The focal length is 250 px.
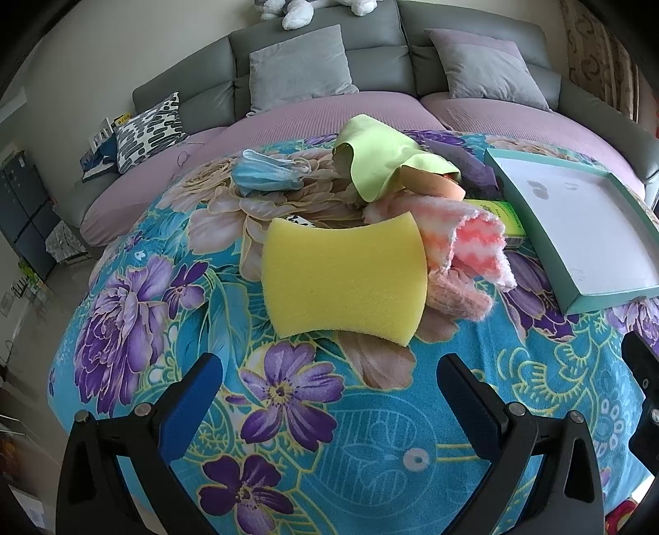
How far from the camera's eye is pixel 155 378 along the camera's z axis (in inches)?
6.72

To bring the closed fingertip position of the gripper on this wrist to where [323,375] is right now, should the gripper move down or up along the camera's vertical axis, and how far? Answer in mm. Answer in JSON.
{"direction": "down", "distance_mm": 25}

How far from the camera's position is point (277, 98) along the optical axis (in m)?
0.71

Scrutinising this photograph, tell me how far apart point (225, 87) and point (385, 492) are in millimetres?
1384

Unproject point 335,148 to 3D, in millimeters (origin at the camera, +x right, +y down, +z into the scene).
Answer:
(6, -119, 200)

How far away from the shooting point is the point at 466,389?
0.254 ft

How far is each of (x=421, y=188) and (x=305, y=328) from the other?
0.12 m

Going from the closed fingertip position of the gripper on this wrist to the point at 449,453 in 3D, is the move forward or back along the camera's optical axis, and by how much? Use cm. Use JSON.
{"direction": "back", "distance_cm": 2.3}

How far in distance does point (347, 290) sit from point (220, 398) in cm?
11.8

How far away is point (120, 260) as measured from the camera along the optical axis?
0.977 feet

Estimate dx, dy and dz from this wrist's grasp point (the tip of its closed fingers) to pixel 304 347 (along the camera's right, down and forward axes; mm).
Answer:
(-16, 9, 40)

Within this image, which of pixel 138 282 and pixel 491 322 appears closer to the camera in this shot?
pixel 491 322

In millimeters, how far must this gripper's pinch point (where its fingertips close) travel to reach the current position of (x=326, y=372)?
34

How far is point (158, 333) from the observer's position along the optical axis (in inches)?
7.87

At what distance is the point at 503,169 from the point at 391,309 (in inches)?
9.02

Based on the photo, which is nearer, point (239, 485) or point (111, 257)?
point (239, 485)

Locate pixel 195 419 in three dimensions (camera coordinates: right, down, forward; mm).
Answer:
(-50, 52, 76)

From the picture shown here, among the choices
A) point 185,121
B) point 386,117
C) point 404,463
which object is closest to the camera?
point 404,463

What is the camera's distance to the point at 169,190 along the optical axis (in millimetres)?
424

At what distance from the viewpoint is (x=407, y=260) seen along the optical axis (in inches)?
5.23

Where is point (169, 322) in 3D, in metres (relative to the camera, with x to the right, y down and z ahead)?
(-0.152, 0.038, 0.205)

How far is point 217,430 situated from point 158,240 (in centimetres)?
28.6

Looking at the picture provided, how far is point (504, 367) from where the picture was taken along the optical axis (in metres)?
0.13

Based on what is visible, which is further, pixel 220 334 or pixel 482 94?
pixel 482 94

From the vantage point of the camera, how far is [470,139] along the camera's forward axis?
13.23 inches

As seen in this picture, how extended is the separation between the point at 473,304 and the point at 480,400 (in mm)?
74

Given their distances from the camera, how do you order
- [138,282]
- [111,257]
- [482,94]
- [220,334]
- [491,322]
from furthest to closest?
1. [482,94]
2. [111,257]
3. [138,282]
4. [220,334]
5. [491,322]
